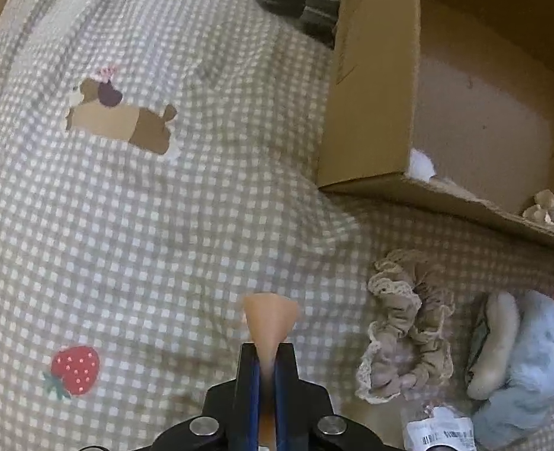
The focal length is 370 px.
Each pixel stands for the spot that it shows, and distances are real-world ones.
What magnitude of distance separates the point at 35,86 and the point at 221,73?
12.2 centimetres

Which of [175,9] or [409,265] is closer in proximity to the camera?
[409,265]

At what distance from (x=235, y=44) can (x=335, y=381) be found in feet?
0.713

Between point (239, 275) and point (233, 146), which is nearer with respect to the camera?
point (239, 275)

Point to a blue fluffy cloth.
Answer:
[530, 376]

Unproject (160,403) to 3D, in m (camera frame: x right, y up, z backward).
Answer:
(-0.051, -0.077, -0.140)

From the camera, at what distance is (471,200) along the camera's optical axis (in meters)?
0.126

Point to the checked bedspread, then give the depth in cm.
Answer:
(151, 234), 17.1 cm

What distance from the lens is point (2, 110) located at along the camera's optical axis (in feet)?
0.599

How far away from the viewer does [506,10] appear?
8.26 inches

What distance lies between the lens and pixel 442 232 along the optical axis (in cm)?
19.5

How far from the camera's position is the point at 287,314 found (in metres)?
0.122

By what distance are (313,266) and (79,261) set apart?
112 mm

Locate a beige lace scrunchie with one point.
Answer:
(409, 329)

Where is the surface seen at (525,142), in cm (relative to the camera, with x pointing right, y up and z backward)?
(20.7, 7.4, -24.8)

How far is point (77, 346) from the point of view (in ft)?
0.463

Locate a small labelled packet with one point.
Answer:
(441, 432)

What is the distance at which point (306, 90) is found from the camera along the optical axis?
0.739ft

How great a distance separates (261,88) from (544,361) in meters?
0.229

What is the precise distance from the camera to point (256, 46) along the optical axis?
23.1 cm

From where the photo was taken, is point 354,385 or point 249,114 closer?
point 354,385
